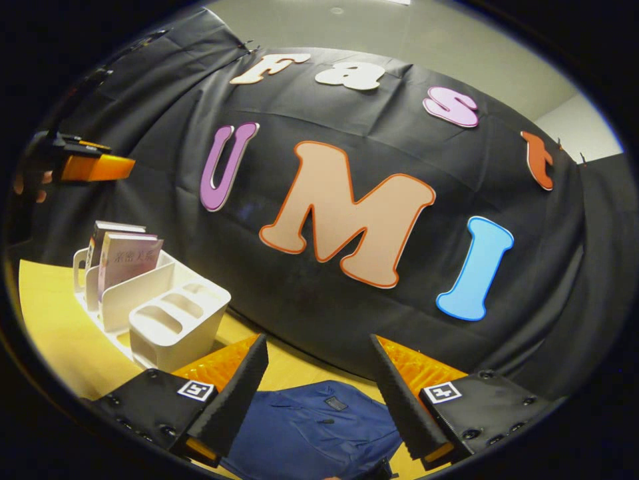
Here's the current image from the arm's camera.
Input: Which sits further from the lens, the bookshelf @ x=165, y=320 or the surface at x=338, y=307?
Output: The surface at x=338, y=307.
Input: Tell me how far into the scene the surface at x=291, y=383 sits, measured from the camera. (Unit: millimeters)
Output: 444 millimeters.
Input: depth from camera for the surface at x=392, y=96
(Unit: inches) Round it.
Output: 17 inches.
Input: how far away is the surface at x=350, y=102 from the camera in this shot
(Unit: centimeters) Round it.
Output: 46 centimeters.
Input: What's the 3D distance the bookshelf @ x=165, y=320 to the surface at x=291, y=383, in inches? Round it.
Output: 15 inches.
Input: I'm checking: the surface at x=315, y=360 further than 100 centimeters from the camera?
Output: No.
